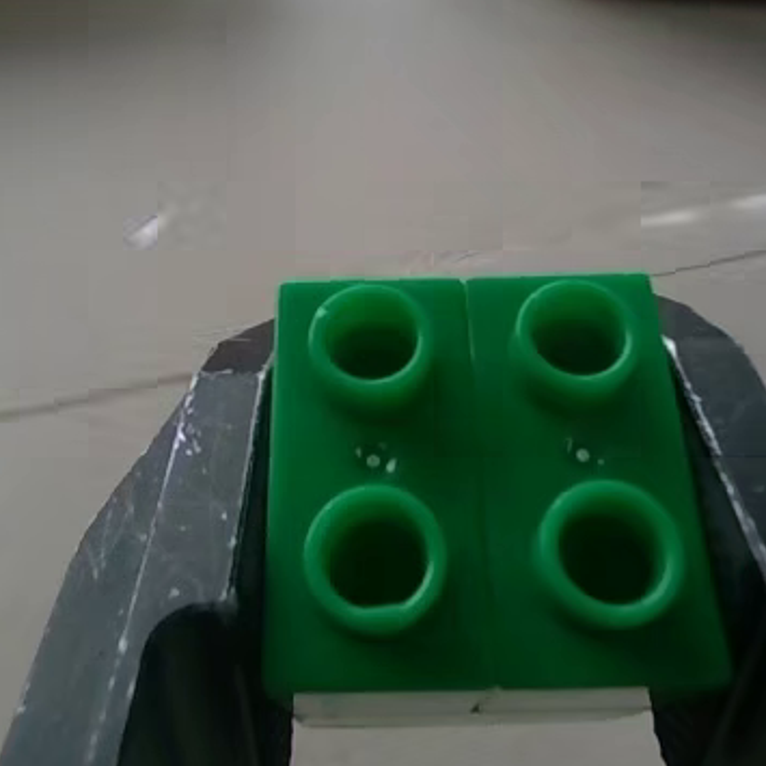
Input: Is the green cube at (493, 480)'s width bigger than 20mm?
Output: Yes
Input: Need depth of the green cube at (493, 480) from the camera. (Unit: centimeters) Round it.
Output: Around 7cm
